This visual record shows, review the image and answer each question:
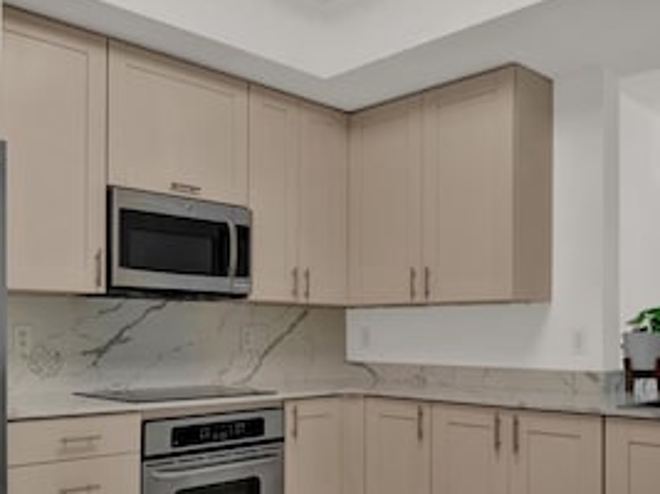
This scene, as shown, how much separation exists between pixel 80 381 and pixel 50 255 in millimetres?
726

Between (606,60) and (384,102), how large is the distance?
3.51ft

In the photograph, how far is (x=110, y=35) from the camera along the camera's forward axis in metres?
3.07

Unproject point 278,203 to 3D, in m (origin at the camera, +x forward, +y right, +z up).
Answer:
(3.72, -0.27, 0.20)

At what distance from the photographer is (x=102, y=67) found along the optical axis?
3.03 meters

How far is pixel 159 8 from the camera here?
115 inches

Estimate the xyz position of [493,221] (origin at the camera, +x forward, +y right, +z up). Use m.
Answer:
(3.48, 0.72, 0.10)

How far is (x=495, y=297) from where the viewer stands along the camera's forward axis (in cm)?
344

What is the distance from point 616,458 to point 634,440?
0.09 metres

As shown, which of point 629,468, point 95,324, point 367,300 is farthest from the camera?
point 367,300

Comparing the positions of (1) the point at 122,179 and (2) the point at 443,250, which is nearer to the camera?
(1) the point at 122,179

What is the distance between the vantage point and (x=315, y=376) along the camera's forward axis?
430cm

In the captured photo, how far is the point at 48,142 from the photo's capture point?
9.24 feet

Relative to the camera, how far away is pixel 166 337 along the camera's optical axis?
3.60 m

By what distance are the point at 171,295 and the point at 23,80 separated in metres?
1.04

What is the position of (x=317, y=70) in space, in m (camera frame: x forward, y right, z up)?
(3.57, -0.07, 0.79)

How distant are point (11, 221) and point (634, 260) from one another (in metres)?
2.94

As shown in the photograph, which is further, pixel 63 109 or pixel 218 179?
pixel 218 179

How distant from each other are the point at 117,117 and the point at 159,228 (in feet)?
1.56

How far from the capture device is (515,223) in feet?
11.3

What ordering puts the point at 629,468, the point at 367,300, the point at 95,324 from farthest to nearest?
1. the point at 367,300
2. the point at 95,324
3. the point at 629,468

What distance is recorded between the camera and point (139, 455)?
2752mm

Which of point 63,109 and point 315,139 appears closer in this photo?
point 63,109
